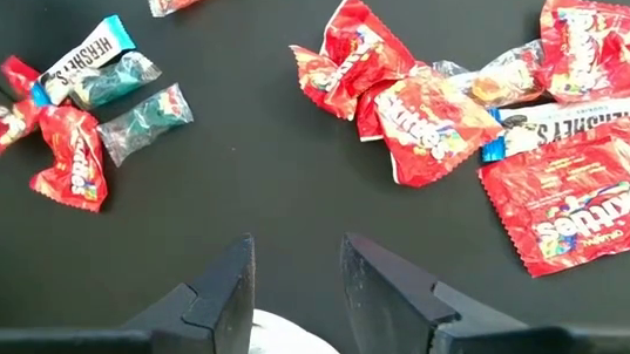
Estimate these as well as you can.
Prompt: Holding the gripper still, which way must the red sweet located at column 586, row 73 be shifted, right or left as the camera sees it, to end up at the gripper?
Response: left

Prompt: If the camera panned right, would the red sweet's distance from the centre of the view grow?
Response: no

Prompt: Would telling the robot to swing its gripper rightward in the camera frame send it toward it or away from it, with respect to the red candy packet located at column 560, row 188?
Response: toward it

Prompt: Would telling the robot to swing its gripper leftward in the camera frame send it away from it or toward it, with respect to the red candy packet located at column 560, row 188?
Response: away from it

